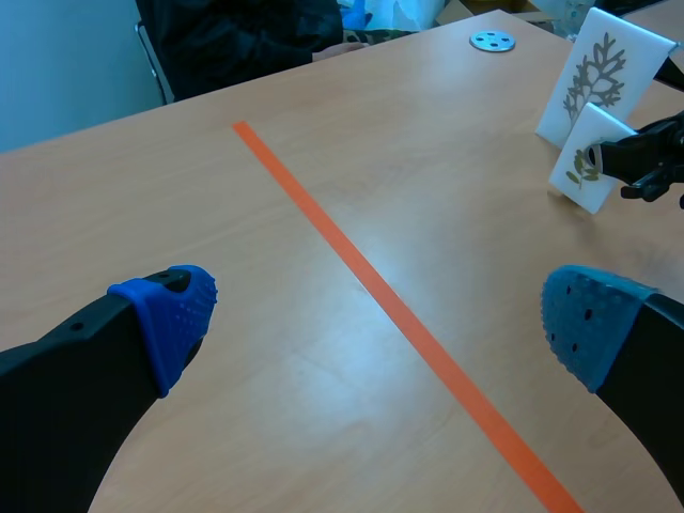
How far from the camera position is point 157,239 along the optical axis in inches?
16.40

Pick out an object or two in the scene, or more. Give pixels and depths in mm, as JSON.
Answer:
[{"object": "small white card", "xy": [584, 164], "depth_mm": 422}, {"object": "large white card", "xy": [604, 75], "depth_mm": 447}]

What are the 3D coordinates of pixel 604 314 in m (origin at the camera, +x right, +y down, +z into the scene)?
(0.056, 0.011, 0.091)

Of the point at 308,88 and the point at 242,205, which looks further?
the point at 308,88

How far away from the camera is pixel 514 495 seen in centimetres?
28.0

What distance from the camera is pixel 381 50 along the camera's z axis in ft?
2.093

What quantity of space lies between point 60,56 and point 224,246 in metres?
0.755

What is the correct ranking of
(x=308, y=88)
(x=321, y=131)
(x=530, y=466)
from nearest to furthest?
1. (x=530, y=466)
2. (x=321, y=131)
3. (x=308, y=88)

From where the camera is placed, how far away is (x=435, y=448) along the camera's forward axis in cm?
29.8

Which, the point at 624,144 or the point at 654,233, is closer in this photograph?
the point at 624,144

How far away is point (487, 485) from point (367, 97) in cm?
47.2

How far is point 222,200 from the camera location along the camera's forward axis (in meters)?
0.448

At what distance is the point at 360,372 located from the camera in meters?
0.333

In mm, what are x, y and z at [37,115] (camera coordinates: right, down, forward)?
(-659, -319, 890)

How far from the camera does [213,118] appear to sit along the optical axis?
538 mm

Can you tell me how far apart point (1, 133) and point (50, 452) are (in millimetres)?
1097

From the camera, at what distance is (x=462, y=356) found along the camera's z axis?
0.341 metres

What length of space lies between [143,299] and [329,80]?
1.875 ft
